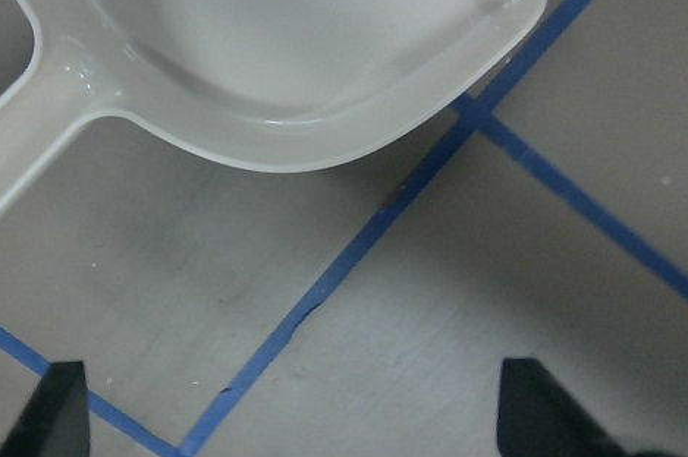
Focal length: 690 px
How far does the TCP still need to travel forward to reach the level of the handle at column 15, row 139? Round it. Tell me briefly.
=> Around 4 inches forward.
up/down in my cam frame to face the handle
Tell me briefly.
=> Up.
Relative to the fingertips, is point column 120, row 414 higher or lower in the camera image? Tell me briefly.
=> In the camera image, point column 120, row 414 appears lower than the fingertips.
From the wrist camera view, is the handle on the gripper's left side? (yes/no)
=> Yes
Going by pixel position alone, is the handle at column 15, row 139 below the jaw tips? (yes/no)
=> No.
